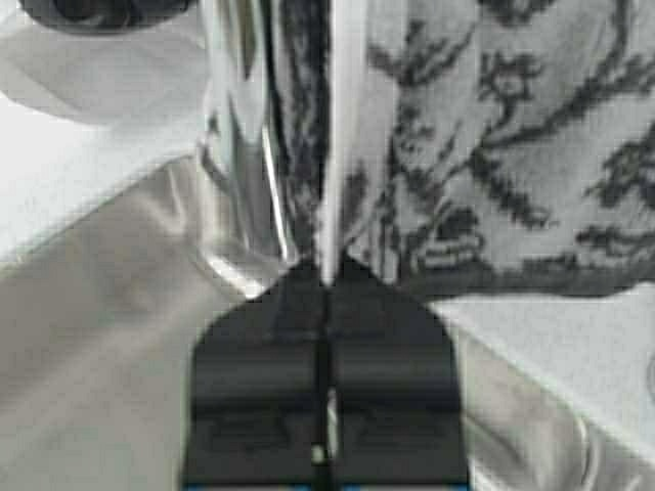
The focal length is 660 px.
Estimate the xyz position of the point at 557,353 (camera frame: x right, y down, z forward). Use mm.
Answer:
(108, 65, 352)

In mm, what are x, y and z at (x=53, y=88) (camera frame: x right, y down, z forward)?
(-214, -103, 470)

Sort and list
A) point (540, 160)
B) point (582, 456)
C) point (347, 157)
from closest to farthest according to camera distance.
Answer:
point (347, 157) < point (540, 160) < point (582, 456)

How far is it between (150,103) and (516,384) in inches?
12.57

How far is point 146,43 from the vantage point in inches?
19.56

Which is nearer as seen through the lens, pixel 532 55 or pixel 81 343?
pixel 532 55

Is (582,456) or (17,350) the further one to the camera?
(17,350)

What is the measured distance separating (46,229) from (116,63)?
15.1 cm

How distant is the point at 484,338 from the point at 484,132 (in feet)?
0.625

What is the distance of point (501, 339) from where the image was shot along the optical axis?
0.359 metres

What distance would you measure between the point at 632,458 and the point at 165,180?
1.049 feet

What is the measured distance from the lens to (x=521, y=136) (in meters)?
0.192

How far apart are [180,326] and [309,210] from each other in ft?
1.171

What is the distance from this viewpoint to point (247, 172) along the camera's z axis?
0.178m

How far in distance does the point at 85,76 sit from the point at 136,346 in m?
0.205

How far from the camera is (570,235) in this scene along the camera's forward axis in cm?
22.1

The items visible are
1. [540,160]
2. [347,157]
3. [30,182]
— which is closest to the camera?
[347,157]

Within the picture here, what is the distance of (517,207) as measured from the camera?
0.683 ft

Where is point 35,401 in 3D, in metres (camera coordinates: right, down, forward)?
(-0.223, 0.118, 0.461)

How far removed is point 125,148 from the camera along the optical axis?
1.489ft

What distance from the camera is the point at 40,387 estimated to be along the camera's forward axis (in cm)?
46.2

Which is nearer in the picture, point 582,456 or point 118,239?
point 582,456

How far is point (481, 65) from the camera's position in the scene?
171 mm
